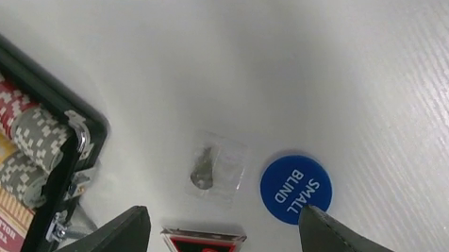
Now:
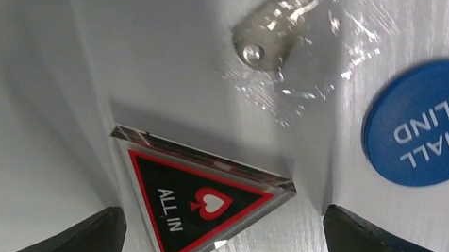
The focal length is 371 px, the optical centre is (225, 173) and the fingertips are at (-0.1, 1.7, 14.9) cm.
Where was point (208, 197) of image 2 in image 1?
out of view
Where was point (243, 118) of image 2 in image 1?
[209, 211]
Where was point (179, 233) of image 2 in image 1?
out of view
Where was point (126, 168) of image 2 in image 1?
[171, 247]
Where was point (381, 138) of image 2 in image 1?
[271, 203]
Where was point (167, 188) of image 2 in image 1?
out of view
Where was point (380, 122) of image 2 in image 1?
[266, 195]
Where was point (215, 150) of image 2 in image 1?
[206, 229]
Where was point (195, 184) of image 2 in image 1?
[200, 247]
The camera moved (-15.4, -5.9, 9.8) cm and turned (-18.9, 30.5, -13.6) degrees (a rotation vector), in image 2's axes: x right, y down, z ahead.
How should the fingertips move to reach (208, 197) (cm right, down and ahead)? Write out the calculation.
Match in image 1: out of view, so can't triangulate
Estimated depth ≈ 14.0 cm
Right of the camera = (x - centre x) × depth / focal length = (208 - 225) × 14.0 / 371 = -0.6 cm
Down from the camera = (y - centre y) × depth / focal length = (197 - 173) × 14.0 / 371 = 0.9 cm
Offset = (right, down, depth) - fingertips = (-0.6, 0.9, 14.0) - (-0.1, 1.7, 14.9) = (-0.5, -0.8, -0.9) cm
Is that point where the fingertips would close? maybe
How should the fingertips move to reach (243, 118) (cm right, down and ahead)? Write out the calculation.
Match in image 1: (209, 211)
Lens distortion: small
With the camera's turn undone = (209, 211) rotated by (18.9, -30.5, 13.6) degrees = (-14, 46)
Parallax in x = -14 - 243 = -257 px
Pixels from centre = -14 - 225 = -239 px
Depth = (focal length × move right - pixels from centre × move ahead) / parallax = (371 × (-15.4) - (-239) × 9.8) / (-257) = (-5713.4 - (-2342.2)) / (-257) = -3371.2 / (-257) = 13.1 cm
Right of the camera = (x - centre x) × depth / focal length = (243 - 225) × 13.1 / 371 = 0.6 cm
Down from the camera = (y - centre y) × depth / focal length = (118 - 173) × 13.1 / 371 = -1.9 cm
Offset = (right, down, depth) - fingertips = (0.6, -1.9, 13.1) - (-0.1, 1.7, 14.9) = (0.7, -3.6, -1.8) cm
Is that point where the fingertips would close? no
